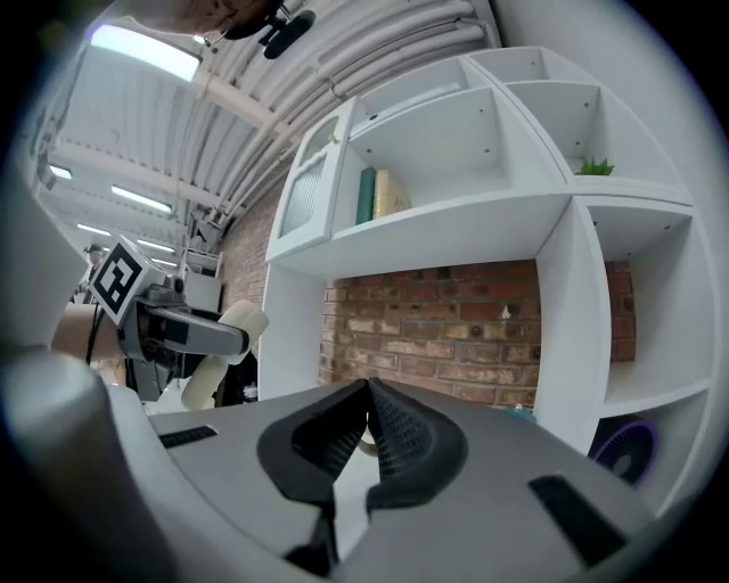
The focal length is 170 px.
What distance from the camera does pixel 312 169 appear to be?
1.604 ft

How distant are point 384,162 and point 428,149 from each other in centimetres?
14.4

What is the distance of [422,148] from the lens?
0.41 meters

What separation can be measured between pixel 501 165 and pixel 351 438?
68.7 cm

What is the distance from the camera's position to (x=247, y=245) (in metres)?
1.77

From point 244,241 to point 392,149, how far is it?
222.4 cm

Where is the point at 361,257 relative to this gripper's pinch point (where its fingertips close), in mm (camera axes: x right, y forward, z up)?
(-3, 343, 144)

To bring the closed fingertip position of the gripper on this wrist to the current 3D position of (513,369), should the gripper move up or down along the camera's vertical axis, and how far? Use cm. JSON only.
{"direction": "down", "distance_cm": 15.9}

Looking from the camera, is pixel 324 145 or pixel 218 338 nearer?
pixel 218 338

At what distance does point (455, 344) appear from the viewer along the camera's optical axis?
18.42 inches

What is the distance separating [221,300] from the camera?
212.5 centimetres

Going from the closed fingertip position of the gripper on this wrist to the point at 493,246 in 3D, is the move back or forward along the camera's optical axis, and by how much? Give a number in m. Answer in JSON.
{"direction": "forward", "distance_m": 0.200}

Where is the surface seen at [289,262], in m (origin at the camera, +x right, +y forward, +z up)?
(-0.240, 0.516, 0.095)

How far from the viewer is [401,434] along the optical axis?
0.07 m

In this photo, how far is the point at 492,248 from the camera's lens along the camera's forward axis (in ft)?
1.04

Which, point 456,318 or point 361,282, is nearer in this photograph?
point 456,318

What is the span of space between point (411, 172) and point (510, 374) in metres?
0.69

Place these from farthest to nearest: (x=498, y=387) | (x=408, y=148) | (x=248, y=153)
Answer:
(x=248, y=153) → (x=408, y=148) → (x=498, y=387)

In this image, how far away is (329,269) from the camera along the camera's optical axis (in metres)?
0.57

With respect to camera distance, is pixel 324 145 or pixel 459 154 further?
pixel 324 145

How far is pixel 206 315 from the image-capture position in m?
0.18

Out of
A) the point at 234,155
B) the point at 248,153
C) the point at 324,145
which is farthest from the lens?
the point at 234,155

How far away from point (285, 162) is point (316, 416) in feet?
7.05

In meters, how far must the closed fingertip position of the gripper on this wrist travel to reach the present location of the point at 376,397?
0.02

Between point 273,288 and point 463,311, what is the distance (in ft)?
1.98

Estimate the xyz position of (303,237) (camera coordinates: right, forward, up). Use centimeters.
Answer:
(-14.9, 39.0, 13.2)

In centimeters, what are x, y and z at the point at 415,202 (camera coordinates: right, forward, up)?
(17.2, 54.3, 31.3)
